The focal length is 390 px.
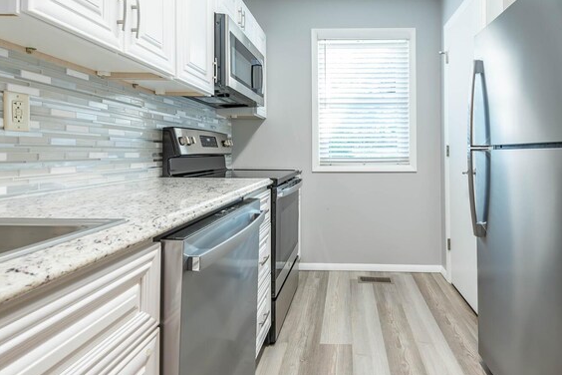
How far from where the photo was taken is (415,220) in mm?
3461

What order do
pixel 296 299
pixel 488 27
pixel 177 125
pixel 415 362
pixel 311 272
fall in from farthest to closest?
pixel 311 272
pixel 296 299
pixel 177 125
pixel 415 362
pixel 488 27

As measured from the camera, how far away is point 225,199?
126 cm

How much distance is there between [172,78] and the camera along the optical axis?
163 cm

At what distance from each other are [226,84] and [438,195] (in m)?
2.22

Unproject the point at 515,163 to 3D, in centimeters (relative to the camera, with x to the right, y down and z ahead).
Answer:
(86, -9, 143)

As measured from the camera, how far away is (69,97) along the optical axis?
1.41m

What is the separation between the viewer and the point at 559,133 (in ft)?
3.88

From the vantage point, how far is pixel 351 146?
3529 millimetres

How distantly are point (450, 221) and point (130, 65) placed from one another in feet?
8.67

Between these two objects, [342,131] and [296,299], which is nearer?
[296,299]

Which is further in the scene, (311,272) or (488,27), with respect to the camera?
(311,272)

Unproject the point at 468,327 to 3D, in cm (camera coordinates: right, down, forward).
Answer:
(110, 82, 232)

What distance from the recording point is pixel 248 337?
149 cm

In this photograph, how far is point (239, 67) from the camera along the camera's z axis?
237cm

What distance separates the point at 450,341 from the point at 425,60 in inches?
91.4

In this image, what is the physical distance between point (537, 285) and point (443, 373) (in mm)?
734

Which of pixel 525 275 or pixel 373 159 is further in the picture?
pixel 373 159

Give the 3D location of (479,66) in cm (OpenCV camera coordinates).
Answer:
(88, -54, 172)

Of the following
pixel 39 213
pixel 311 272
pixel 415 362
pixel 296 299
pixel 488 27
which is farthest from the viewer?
pixel 311 272

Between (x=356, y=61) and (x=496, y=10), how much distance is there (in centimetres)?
147

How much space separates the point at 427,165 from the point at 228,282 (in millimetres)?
2691

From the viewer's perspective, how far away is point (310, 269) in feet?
11.6
